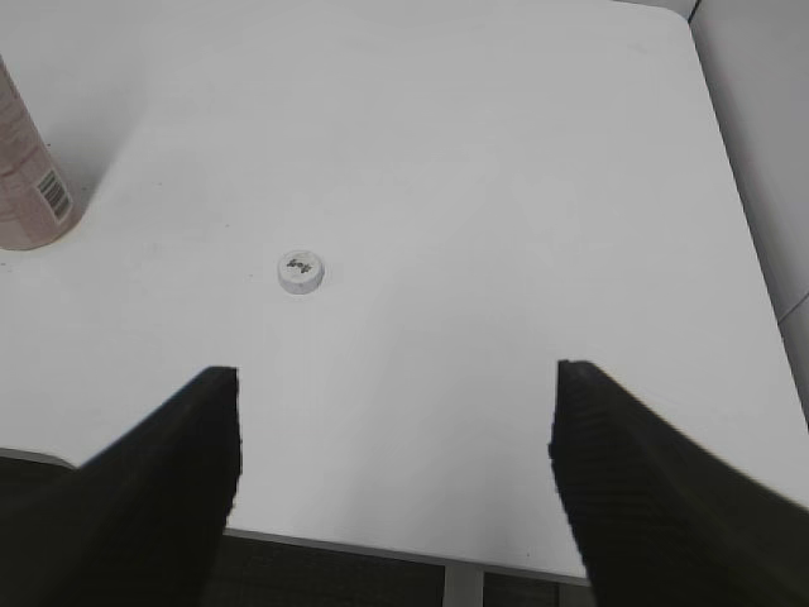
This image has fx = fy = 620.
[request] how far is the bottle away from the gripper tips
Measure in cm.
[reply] 37.1 cm
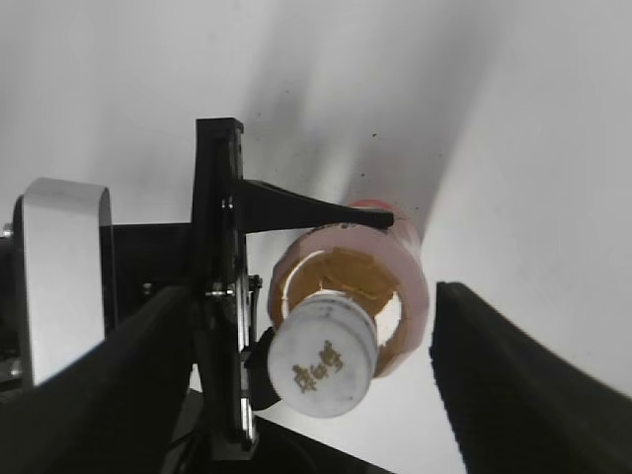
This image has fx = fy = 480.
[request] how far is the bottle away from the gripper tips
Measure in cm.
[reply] 2.3 cm
